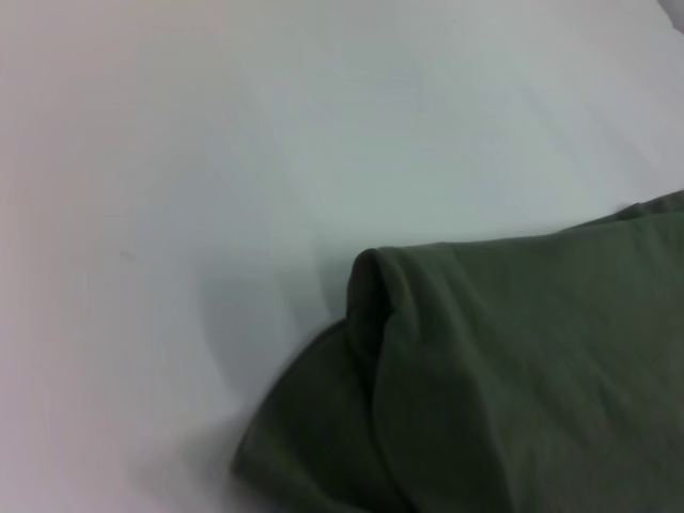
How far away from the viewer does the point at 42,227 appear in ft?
0.64

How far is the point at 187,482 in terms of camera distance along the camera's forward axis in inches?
7.01

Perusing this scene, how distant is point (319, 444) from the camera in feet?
0.67

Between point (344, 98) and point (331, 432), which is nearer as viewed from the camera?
point (331, 432)

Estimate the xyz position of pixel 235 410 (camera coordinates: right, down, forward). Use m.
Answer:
(-0.030, 0.045, 0.197)

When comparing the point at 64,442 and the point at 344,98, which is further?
the point at 344,98

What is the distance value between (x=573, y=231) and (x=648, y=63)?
1.278 feet

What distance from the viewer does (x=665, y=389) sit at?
0.31 metres

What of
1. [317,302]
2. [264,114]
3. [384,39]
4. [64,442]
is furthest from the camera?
[384,39]

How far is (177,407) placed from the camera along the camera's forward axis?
188 millimetres

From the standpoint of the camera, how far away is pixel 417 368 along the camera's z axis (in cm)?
21.6

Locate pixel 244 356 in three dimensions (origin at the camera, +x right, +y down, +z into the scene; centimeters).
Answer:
(-2.9, 3.0, 20.9)

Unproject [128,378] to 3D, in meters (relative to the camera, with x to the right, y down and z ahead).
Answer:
(-0.058, 0.033, 0.184)

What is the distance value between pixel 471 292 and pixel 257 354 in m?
0.10

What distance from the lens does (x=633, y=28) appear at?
692mm

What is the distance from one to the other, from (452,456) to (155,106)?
164 millimetres

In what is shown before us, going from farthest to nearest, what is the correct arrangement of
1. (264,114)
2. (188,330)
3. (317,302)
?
(264,114) > (317,302) > (188,330)

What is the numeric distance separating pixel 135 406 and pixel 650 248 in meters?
0.32

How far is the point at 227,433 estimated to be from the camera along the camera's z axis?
0.19 metres

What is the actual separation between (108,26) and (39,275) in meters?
0.12

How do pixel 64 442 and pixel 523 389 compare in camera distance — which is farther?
pixel 523 389

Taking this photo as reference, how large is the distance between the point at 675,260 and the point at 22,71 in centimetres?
36.4

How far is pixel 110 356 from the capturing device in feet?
0.61
